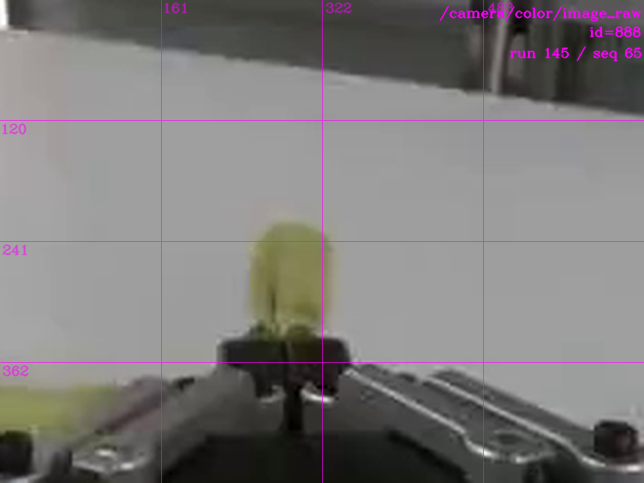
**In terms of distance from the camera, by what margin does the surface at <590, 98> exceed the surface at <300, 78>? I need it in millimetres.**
roughly 790 mm

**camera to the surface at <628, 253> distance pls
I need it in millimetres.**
roughly 420 mm

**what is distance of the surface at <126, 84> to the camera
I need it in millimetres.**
roughly 577 mm

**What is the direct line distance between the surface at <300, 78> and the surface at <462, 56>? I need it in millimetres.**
roughly 865 mm

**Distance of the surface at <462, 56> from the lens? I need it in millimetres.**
roughly 1397 mm

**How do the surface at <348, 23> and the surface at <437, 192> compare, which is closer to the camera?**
the surface at <437, 192>

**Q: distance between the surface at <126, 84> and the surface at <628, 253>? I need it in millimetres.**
roughly 322 mm

